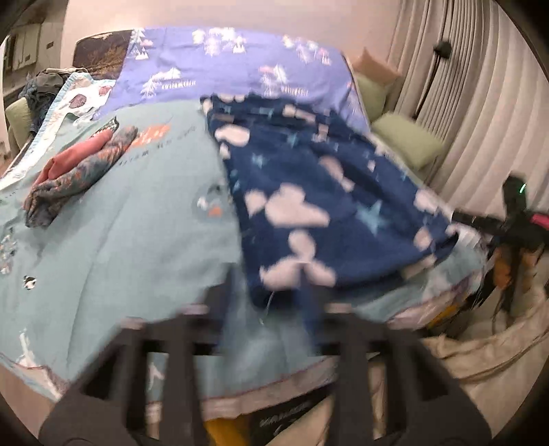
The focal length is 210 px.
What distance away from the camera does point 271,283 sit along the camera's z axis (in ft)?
0.46

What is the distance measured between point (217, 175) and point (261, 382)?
0.24 meters

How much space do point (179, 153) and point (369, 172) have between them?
1.068 ft

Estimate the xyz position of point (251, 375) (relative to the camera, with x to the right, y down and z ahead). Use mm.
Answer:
(-10, 117, 123)

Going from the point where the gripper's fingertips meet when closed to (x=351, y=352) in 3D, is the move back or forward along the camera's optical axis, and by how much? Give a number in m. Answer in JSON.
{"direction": "back", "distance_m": 0.076}

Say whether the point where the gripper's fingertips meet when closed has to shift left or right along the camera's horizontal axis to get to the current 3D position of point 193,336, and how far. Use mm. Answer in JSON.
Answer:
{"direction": "left", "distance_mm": 26}

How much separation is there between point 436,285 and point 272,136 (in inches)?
14.55

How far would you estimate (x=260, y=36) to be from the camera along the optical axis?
101.3 cm

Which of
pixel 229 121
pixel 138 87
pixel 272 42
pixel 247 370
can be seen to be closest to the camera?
pixel 247 370

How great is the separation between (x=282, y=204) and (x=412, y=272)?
7.30 inches

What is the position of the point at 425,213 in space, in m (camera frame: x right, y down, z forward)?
(0.288, -0.006, 0.299)

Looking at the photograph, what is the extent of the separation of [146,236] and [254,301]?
0.12 m

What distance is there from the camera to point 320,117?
0.50 m

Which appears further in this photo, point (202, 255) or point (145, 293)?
point (202, 255)

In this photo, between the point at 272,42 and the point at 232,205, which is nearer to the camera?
the point at 232,205

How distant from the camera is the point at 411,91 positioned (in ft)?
3.71

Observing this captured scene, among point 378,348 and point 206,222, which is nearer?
point 378,348

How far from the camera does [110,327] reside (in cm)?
11.6

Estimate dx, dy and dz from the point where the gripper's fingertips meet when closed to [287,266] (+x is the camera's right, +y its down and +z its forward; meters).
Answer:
(0.016, 0.000, 0.013)

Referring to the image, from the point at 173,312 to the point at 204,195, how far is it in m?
0.14

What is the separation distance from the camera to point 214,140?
0.35 metres

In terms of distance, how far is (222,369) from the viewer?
12.1 centimetres

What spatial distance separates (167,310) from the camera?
141 millimetres

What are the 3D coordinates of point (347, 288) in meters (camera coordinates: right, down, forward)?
(0.080, 0.070, 0.185)

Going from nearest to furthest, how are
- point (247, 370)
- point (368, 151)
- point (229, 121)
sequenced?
point (247, 370) → point (229, 121) → point (368, 151)

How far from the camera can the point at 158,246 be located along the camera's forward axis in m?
0.18

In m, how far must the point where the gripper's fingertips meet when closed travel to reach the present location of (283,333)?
0.07
